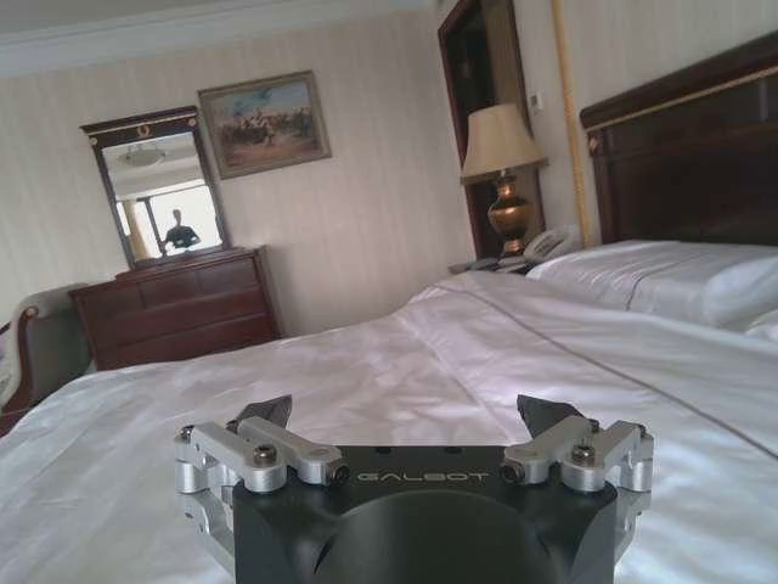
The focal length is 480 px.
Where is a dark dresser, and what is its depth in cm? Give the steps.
Position in the image: (203, 304)
Edge pixels: (87, 330), (268, 291)
Size in pixels = √((268 - 87)² + (330 - 291)²) = 185 px
True size ≈ 113.1 cm
Distance = focal length × true size / size in pixels = 480 × 113.1 / 185 = 293.4 cm
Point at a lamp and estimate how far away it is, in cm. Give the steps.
Position in the image: (501, 145)
Edge pixels: (474, 112), (529, 218)
Size in pixels = √((529 - 474)² + (218 - 112)²) = 119 px
True size ≈ 57.6 cm
Distance = focal length × true size / size in pixels = 480 × 57.6 / 119 = 232.3 cm
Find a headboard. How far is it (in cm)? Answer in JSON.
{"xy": [685, 145], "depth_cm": 146.4}
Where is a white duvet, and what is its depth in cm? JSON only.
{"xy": [430, 374], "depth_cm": 103.8}
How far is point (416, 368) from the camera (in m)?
1.08
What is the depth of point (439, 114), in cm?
355.2
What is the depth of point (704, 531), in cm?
41.3
